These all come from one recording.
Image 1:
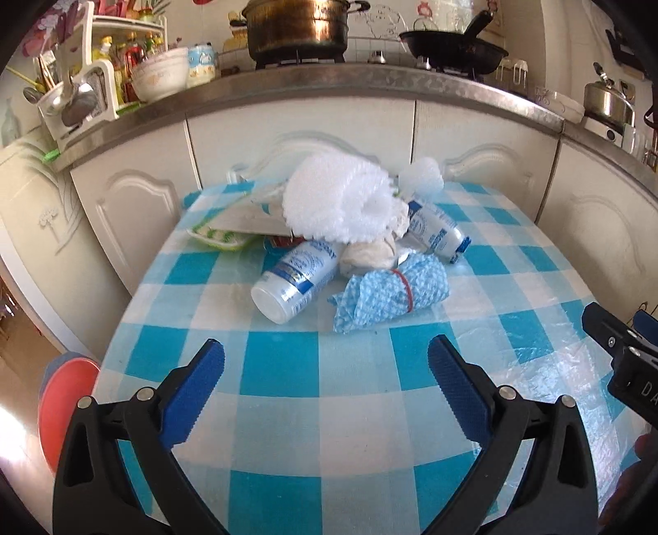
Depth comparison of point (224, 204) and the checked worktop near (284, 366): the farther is point (224, 204).
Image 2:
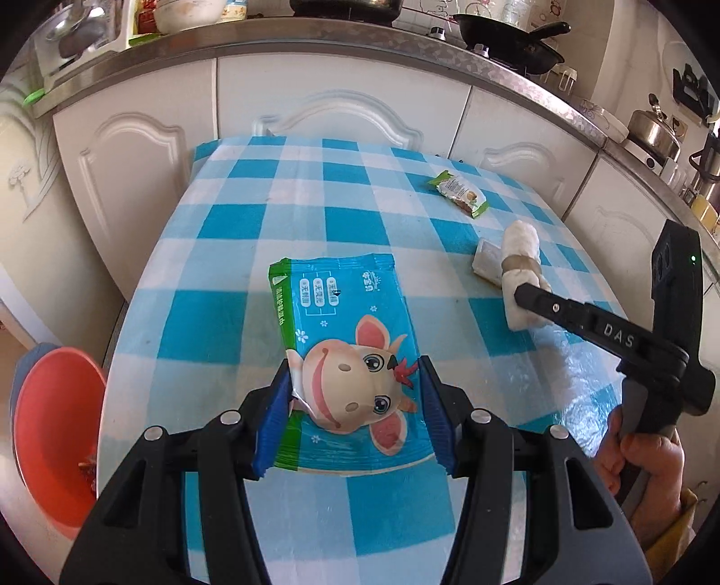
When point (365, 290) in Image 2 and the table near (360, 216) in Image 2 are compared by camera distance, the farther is the table near (360, 216) in Image 2.
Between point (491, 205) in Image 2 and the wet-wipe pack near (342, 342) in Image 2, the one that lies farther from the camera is point (491, 205) in Image 2.
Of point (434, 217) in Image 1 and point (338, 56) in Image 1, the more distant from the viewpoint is point (338, 56) in Image 1.
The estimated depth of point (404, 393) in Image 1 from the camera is 15.4cm.
